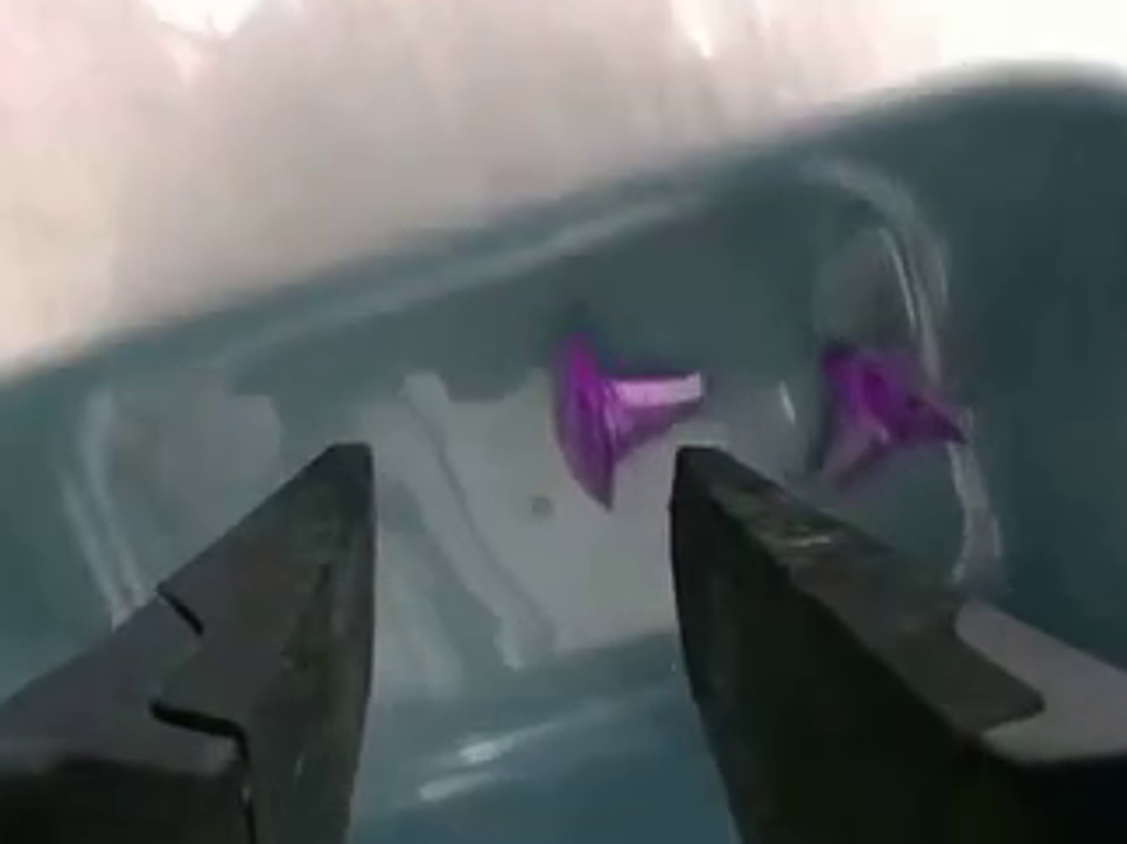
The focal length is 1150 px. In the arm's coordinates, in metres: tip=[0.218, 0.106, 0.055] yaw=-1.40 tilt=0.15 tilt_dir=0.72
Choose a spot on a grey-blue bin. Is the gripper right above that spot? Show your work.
Grey-blue bin: at (1079, 222)
Spot straight below the gripper: (548, 353)
Error right in the image ≈ 0.058 m
Error up in the image ≈ 0.024 m
Image right, in the arm's axes = (cos(yaw), sin(yaw)) = (cos(-1.40), sin(-1.40)) = (0.170, -0.985)
Image up, in the arm's axes = (-sin(yaw), cos(yaw)) = (0.985, 0.170)
Move = error right · image right + error up · image up = 0.058 · (0.170, -0.985) + 0.024 · (0.985, 0.170) = (0.034, -0.053) m
Target = tip + move = (0.218, 0.106) + (0.034, -0.053) = (0.252, 0.053) m
Length of the move = √(0.034² + (-0.053)²) = 0.063 m
Lined up (within 0.02 m)? 0.063 ≥ 0.02, so no
